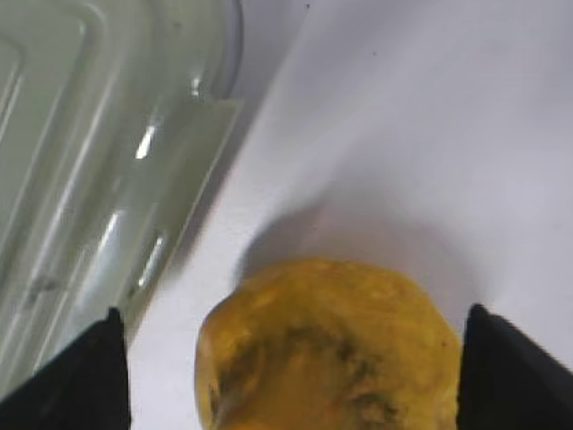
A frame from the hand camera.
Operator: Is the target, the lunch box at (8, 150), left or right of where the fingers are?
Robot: For the lunch box at (8, 150), it's left.
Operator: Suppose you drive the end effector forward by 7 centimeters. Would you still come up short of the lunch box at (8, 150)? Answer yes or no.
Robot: Yes
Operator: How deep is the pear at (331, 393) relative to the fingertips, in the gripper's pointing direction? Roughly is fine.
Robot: Roughly 3 centimeters ahead of the tips.
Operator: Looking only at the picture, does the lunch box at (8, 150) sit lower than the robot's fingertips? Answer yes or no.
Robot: No.
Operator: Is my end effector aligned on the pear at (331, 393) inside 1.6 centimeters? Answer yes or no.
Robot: No
